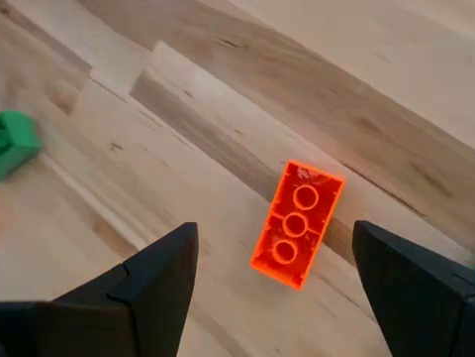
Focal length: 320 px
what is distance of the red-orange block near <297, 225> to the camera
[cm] Somewhere near 17.4 centimetres.
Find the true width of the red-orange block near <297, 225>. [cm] roughly 3.1 centimetres
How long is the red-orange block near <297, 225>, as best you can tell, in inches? Approximately 2.5 inches.
